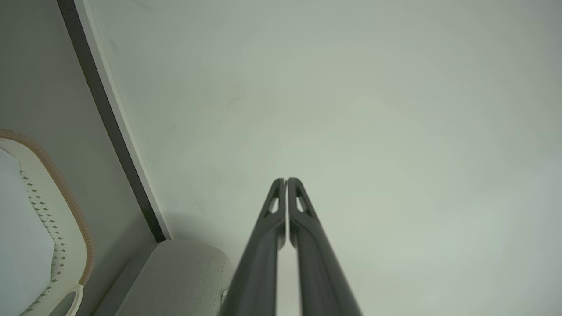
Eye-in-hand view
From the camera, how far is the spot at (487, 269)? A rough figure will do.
Seen from the camera, the spot at (487, 269) lies at a depth of 88 cm.
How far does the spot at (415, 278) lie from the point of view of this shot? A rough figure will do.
The estimated depth of the spot at (415, 278) from the camera is 94 cm.
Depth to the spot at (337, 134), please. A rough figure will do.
Relative to the camera, the spot at (337, 134) sits at a depth of 60 cm.
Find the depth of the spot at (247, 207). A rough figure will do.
The spot at (247, 207) sits 74 cm from the camera.
